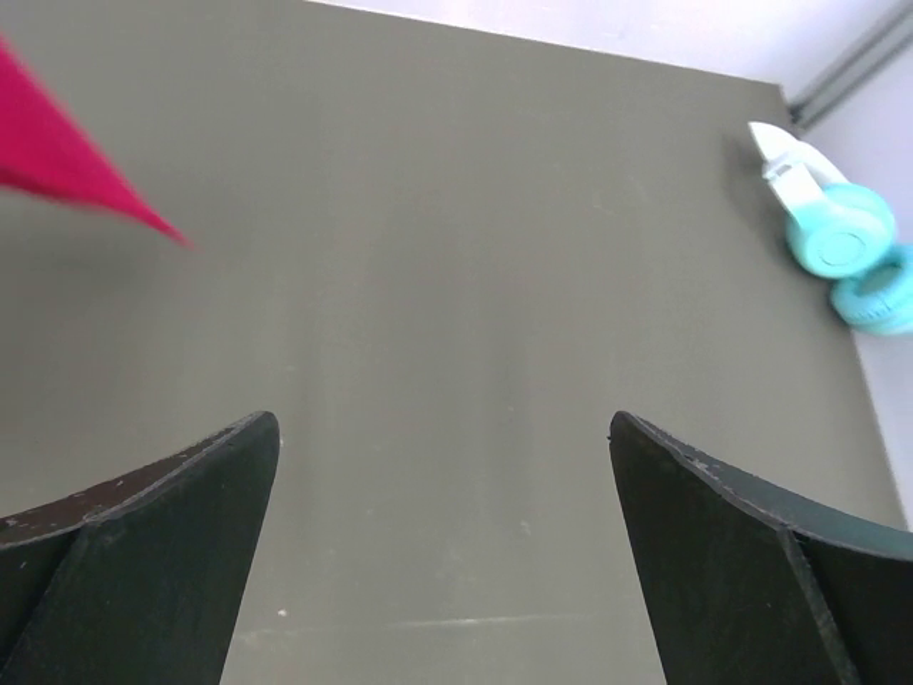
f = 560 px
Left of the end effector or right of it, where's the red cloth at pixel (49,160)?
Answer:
left
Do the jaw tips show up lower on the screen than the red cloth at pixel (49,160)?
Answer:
yes
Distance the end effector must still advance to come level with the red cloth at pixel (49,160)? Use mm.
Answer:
113
